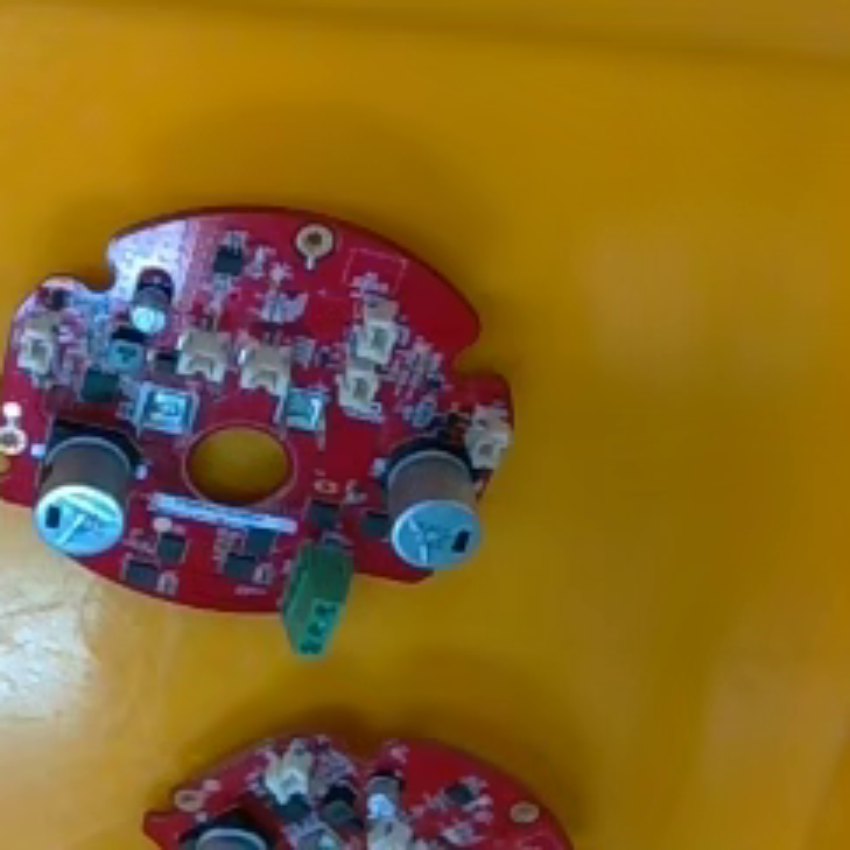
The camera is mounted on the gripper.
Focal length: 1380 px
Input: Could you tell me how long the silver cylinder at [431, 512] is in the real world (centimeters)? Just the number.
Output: 2.1
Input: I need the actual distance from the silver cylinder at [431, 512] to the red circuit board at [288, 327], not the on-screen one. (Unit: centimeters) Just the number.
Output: 4.2
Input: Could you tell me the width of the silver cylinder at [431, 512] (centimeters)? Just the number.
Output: 1.5
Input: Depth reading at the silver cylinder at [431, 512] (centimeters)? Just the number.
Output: 24.2
